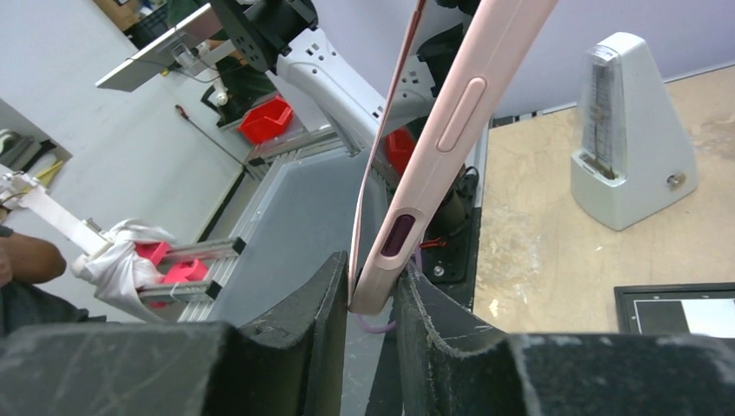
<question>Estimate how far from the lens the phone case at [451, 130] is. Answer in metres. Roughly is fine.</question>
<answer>0.08 m</answer>
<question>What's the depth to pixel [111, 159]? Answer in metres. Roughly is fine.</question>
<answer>2.29 m</answer>
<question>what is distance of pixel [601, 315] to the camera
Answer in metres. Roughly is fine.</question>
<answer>0.38 m</answer>
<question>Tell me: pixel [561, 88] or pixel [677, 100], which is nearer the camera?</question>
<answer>Pixel [677, 100]</answer>
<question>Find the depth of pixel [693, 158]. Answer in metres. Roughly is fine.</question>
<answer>0.40 m</answer>
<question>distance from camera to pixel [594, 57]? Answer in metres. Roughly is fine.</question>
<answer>0.35 m</answer>
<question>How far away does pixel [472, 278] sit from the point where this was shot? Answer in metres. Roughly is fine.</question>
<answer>0.48 m</answer>
